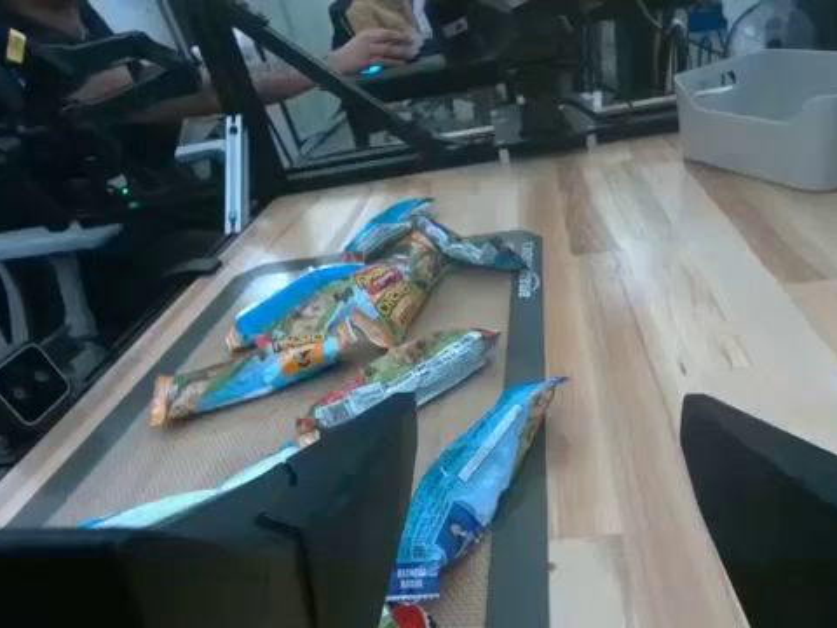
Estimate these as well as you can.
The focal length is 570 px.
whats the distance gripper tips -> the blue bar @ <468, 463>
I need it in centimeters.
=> 16
